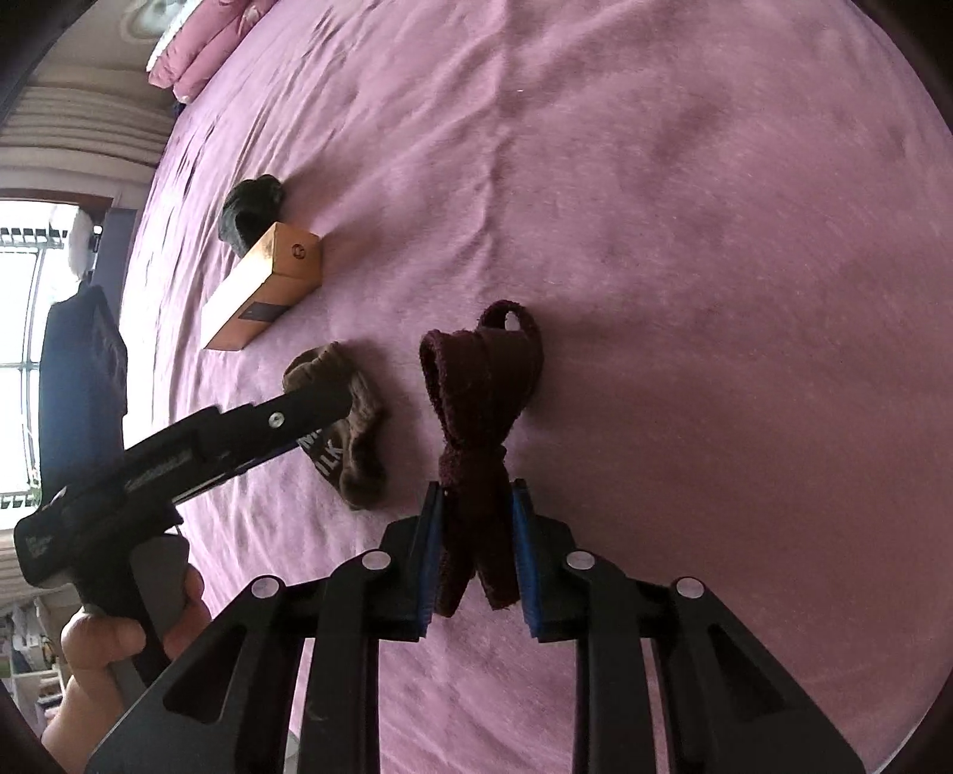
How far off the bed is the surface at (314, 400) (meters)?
0.040 meters.
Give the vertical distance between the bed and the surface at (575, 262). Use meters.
0.000 meters.
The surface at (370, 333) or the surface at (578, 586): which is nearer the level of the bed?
The surface at (370, 333).
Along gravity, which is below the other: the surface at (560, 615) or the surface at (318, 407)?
The surface at (318, 407).
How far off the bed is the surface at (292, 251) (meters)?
0.020 meters.
